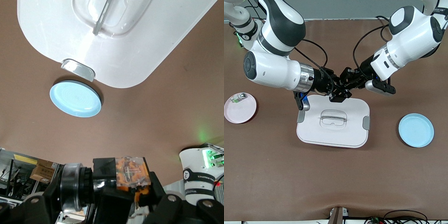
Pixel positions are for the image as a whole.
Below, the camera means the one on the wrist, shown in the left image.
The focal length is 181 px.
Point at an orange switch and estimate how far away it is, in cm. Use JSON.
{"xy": [130, 173], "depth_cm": 13.3}
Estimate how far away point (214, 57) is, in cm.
45.1
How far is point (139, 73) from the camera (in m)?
0.336
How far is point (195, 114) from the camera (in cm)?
63.6
